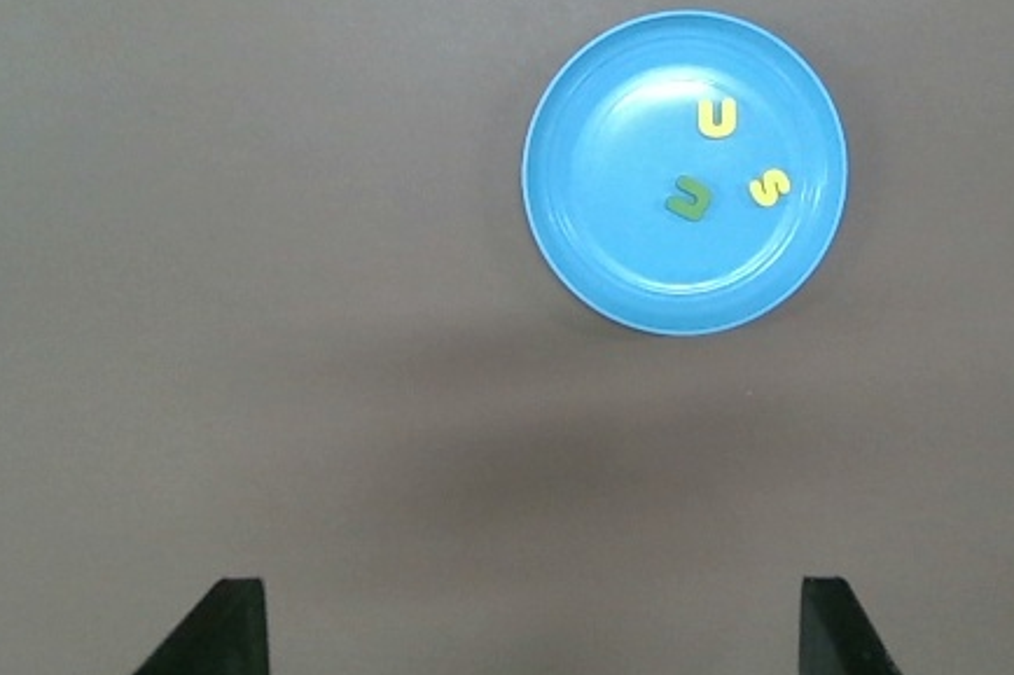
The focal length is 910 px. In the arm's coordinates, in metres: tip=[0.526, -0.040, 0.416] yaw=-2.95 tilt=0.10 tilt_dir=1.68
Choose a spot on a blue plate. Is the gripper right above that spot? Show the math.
Blue plate: at (613, 209)
Spot straight below the gripper: (582, 235)
Gap right in the picture ≈ 0.019 m
Gap up in the picture ≈ 0.016 m
Picture right, in the arm's axes = (cos(yaw), sin(yaw)) = (cos(-2.95), sin(-2.95)) = (-0.982, -0.190)
Picture up, in the arm's axes = (-sin(yaw), cos(yaw)) = (0.190, -0.982)
Move = gap right · picture right + gap up · picture up = 0.019 · (-0.982, -0.190) + 0.016 · (0.190, -0.982) = (-0.016, -0.019) m
New position = tip + move = (0.526, -0.040) + (-0.016, -0.019) = (0.510, -0.059) m
Distance to move = √((-0.016)² + (-0.019)²) = 0.025 m
Lined up (within 0.02 m)? 0.025 ≥ 0.02, so no
